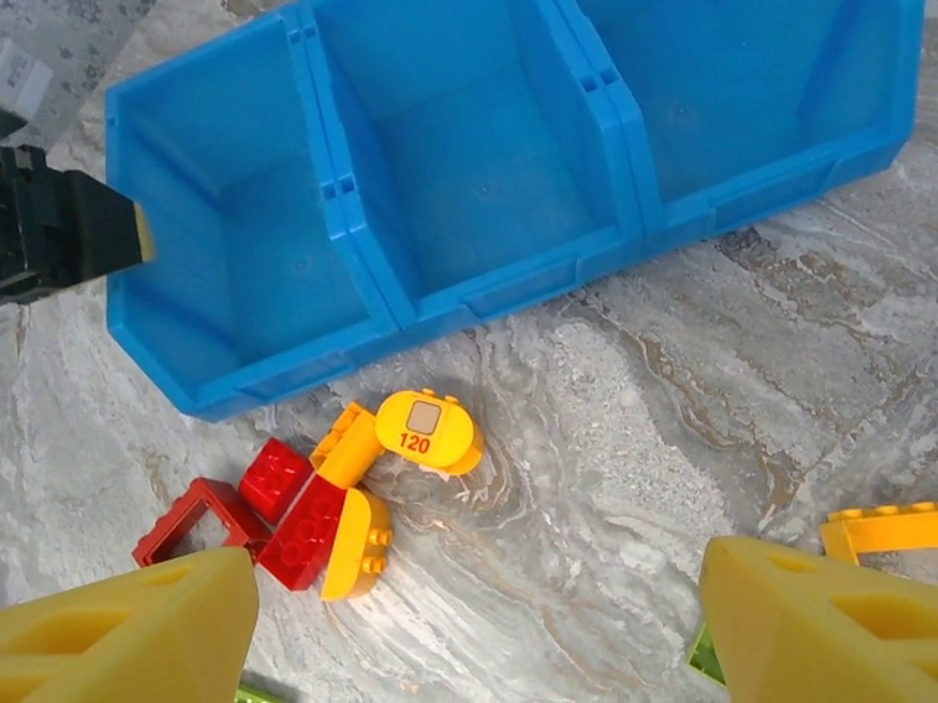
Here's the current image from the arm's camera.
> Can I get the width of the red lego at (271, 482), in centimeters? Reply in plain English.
For the red lego at (271, 482), the width is 3.5 centimeters.
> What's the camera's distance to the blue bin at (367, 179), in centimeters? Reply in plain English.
The camera sees the blue bin at (367, 179) at a depth of 34.6 centimeters.
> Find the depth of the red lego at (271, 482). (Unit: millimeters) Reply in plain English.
The distance between the lens and the red lego at (271, 482) is 366 millimeters.
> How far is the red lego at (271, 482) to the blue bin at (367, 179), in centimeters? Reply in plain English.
The Euclidean distance from the red lego at (271, 482) to the blue bin at (367, 179) measures 20.0 centimeters.
